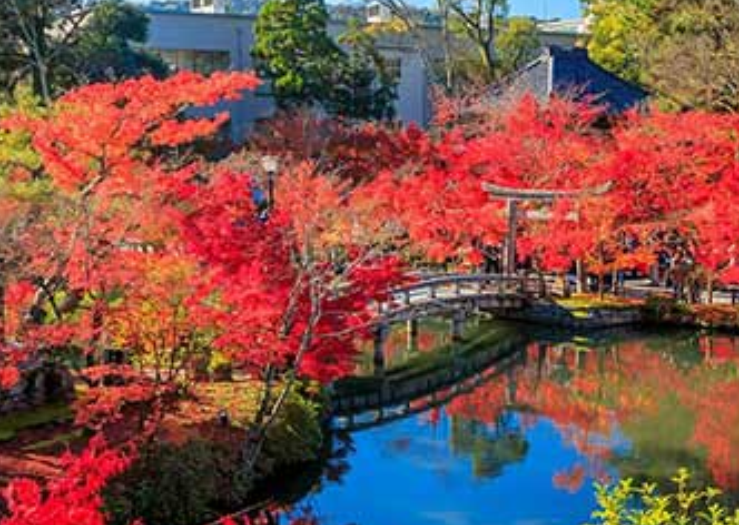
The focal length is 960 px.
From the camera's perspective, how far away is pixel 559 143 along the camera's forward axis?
23.6 m

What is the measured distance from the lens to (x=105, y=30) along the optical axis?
28.8 m

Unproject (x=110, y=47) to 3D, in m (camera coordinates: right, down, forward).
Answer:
(-7.38, -6.21, 28.51)

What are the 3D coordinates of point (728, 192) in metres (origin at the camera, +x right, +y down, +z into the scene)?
(7.80, -1.53, 20.07)

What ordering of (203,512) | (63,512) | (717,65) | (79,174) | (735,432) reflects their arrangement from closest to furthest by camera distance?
1. (63,512)
2. (203,512)
3. (735,432)
4. (79,174)
5. (717,65)

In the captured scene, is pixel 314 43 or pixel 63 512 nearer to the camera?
pixel 63 512

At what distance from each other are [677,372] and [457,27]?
23.3 metres

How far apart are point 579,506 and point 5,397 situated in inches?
285

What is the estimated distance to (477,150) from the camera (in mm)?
24399

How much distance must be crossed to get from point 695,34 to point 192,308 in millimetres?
21638

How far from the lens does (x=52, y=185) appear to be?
17.0 meters

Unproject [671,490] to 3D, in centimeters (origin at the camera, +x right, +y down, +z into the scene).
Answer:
(378, 286, 1173)

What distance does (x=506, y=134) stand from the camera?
2488 centimetres

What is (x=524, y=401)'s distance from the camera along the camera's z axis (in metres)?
16.4

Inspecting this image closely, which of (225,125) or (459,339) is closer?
(459,339)

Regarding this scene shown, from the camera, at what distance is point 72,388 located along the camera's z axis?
43.9 ft

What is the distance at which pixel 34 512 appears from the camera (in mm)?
6468

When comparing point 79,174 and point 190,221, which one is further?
point 79,174

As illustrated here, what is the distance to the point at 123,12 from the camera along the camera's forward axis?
1201 inches

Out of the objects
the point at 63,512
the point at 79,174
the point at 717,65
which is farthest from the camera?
the point at 717,65

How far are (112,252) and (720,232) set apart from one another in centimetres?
1312

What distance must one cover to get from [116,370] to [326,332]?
2.72 metres

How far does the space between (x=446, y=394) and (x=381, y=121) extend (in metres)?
16.9
